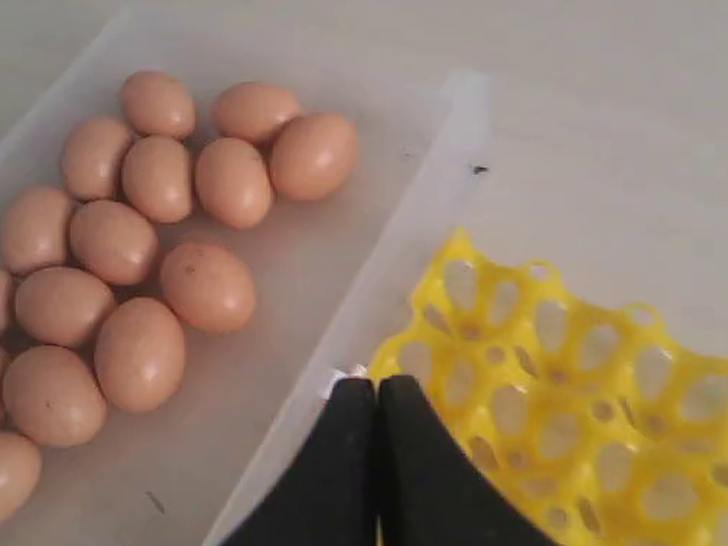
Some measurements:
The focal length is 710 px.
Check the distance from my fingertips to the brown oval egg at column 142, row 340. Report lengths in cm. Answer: ~24.8 centimetres
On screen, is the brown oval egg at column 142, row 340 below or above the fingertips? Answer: above
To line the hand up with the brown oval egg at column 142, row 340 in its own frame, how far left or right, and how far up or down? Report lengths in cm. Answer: left: 10.6 centimetres, then down: 9.4 centimetres
